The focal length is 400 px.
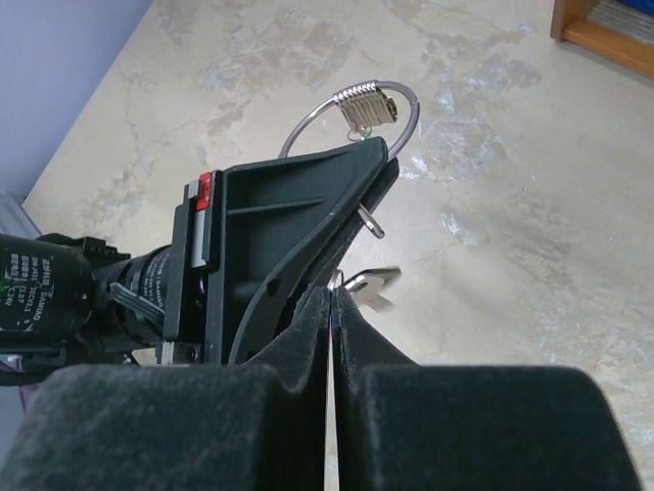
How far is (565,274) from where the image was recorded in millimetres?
342

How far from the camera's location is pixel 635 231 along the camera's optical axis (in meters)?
0.33

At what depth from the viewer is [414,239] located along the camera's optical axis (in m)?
0.40

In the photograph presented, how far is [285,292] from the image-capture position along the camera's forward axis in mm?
183

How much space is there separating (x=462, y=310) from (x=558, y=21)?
27.0cm

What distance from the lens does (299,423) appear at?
0.05m

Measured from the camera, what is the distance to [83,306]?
0.20 metres

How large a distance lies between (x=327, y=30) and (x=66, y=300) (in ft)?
1.45

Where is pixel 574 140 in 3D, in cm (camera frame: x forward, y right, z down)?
(36.1, 21.9, -10.0)

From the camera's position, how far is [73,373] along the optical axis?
0.04m

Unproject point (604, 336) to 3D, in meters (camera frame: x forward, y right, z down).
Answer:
(0.323, 0.220, 0.069)

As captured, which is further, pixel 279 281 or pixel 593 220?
pixel 593 220

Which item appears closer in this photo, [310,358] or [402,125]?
[310,358]

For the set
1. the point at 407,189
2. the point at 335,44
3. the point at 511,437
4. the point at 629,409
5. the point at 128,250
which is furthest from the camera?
the point at 128,250

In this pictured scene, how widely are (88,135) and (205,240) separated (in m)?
0.60

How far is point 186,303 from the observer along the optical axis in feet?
0.59

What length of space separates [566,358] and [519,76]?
0.27 meters

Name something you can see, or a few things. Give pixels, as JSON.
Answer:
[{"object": "thin silver wire keyring", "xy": [412, 106]}]
